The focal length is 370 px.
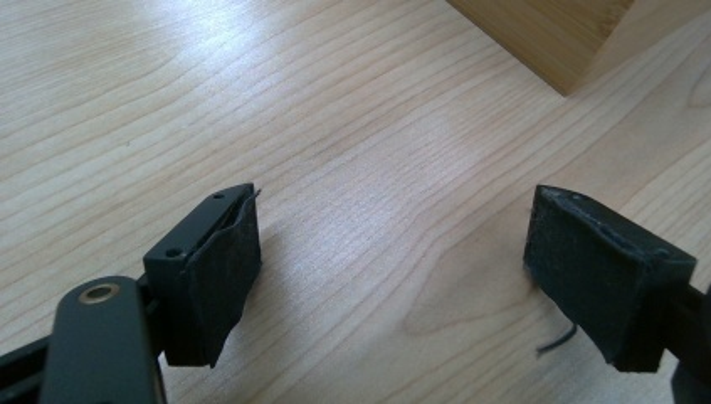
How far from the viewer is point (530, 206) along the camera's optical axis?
11.3cm

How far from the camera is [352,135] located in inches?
4.91

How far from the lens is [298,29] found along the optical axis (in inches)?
5.80

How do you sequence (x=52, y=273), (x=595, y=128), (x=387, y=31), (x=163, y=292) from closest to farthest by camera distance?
1. (x=163, y=292)
2. (x=52, y=273)
3. (x=595, y=128)
4. (x=387, y=31)

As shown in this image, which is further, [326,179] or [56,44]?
[56,44]

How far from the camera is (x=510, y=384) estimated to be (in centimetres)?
9.1

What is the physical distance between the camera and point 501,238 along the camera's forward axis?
0.355ft

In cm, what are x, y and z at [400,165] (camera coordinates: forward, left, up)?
(11.9, -1.5, 1.2)

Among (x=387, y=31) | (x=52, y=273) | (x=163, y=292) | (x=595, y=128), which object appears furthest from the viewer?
(x=387, y=31)

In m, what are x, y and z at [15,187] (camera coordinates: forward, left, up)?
(0.116, 0.108, 0.005)

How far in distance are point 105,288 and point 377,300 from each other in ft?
0.21

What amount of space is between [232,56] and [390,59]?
0.200ft

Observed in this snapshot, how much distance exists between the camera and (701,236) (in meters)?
0.11

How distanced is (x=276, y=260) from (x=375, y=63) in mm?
83

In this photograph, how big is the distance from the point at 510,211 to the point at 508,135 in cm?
2.9

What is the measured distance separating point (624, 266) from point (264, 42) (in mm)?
138

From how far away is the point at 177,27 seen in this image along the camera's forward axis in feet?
0.48

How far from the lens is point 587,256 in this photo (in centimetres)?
7.1

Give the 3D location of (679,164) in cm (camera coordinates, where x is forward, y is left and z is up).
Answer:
(11.9, -10.7, 1.2)

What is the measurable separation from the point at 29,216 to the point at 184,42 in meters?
0.08

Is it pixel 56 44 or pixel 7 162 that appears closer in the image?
pixel 7 162

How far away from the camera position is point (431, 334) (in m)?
0.10

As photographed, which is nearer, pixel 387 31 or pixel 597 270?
pixel 597 270
